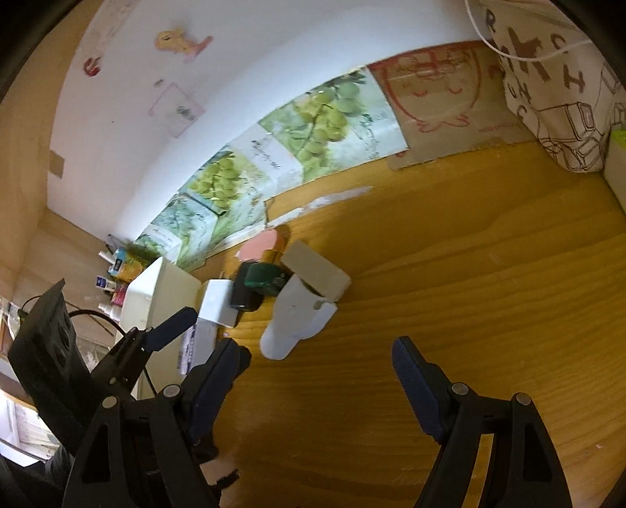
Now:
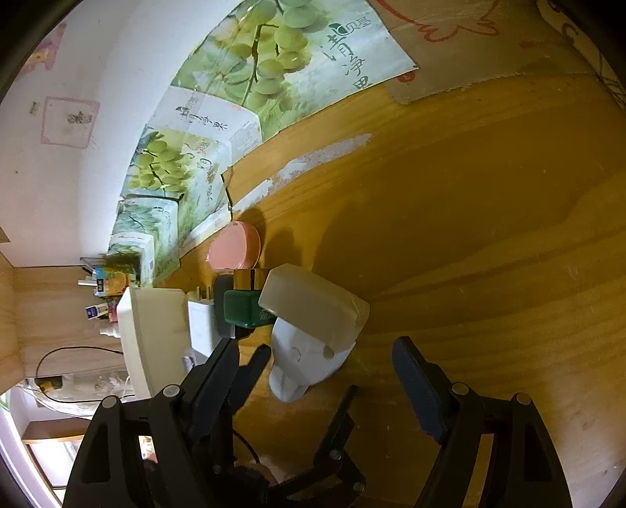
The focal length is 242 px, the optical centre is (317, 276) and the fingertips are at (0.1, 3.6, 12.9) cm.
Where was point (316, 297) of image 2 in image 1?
[320, 258]
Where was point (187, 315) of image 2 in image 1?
[199, 299]
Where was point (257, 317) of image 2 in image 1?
[271, 279]
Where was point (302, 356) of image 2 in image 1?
[297, 312]
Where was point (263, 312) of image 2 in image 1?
[276, 279]
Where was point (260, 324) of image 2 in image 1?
[269, 291]
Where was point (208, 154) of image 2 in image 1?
[258, 184]
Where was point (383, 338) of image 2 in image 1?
[358, 304]
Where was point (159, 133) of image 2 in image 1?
[232, 153]
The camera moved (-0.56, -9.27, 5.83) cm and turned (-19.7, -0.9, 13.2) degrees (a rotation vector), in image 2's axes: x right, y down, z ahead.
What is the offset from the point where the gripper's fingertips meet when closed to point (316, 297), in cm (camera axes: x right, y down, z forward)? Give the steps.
In image 1: (320, 258)
Lens distortion: small
Corrected for the turn = (320, 258) rotated by (19.7, 0.9, -13.2) degrees = (309, 169)
Parallax in y = 169 − 297 = -128 px
Pixels from centre = 169 − 276 = -107 px
Depth = (focal length × move down − pixels from centre × move ahead) ÷ parallax = (242 × (-9.27) − (-107) × 5.83) ÷ (-128) = (-2243.34 − (-623.81)) ÷ (-128) = -1619.53 ÷ (-128) = 12.7 cm
Right of the camera = (x − centre x) × depth ÷ focal length = (316 − 317) × 12.7 ÷ 242 = -0.1 cm
Down from the camera = (y − centre y) × depth ÷ focal length = (297 − 276) × 12.7 ÷ 242 = 1.1 cm
From the fingertips = (right, down, depth) − fingertips = (-0.1, 1.1, 12.7) − (0.1, 3.6, 12.9) = (-0.2, -2.5, -0.2) cm
If I closed now, would that point be between the fingertips? no
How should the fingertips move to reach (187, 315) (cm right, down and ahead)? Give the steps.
In image 1: (199, 299)
Lens distortion: noticeable, but triangulation still works here
Corrected for the turn = (199, 299) rotated by (19.7, 0.9, -13.2) degrees = (202, 242)
Parallax in y = 242 − 315 = -73 px
Pixels from centre = 242 − 276 = -34 px
Depth = (focal length × move down − pixels from centre × move ahead) ÷ parallax = (242 × (-9.27) − (-34) × 5.83) ÷ (-73) = (-2243.34 − (-198.22)) ÷ (-73) = -2045.12 ÷ (-73) = 28.0 cm
Right of the camera ≈ -17.0 cm
Down from the camera ≈ 5.0 cm
From the fingertips = (right, down, depth) − fingertips = (-17.0, 5.0, 28.0) − (0.1, 3.6, 12.9) = (-17.1, 1.4, 15.1) cm
If I closed now, would that point be between the fingertips? no
